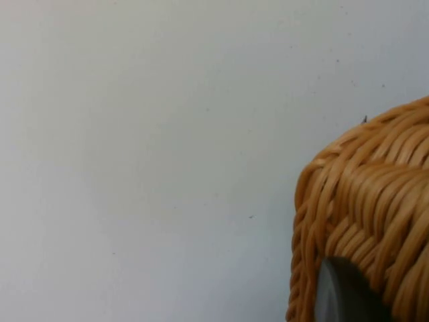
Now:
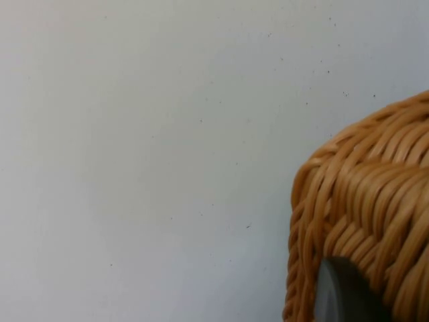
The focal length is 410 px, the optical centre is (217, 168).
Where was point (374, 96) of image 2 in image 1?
[377, 93]
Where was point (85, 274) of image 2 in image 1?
[88, 268]
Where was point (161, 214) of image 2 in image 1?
[163, 210]
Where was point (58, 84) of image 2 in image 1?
[62, 80]
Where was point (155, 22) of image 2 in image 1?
[159, 18]
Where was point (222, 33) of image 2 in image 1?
[226, 29]
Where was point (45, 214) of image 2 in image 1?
[49, 209]
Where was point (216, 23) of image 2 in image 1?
[220, 20]
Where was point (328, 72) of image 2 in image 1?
[331, 69]
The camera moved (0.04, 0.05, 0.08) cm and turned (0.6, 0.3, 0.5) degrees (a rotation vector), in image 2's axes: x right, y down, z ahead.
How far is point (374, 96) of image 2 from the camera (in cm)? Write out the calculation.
Match in image 1: (377, 93)
Lens distortion: small
Without the rotation = (377, 93) rotated by (-0.6, -0.3, -0.5) degrees = (374, 96)
Parallax in x = 374 − 374 = 0 px, too small to triangulate
Depth by eye ≈ 33.4 cm
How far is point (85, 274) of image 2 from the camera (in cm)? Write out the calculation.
Match in image 1: (88, 268)
Lens distortion: small
Without the rotation = (88, 268) rotated by (-0.6, -0.3, -0.5) degrees = (86, 274)
Parallax in x = 86 − 85 = 1 px, too small to triangulate
Depth by eye ≈ 24.5 cm
